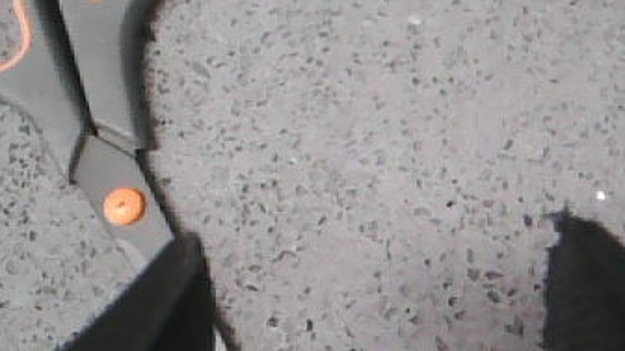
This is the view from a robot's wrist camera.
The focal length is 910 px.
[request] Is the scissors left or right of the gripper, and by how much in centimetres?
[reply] left by 8.5 centimetres
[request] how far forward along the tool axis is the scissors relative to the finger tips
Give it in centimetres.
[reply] 13.5 centimetres
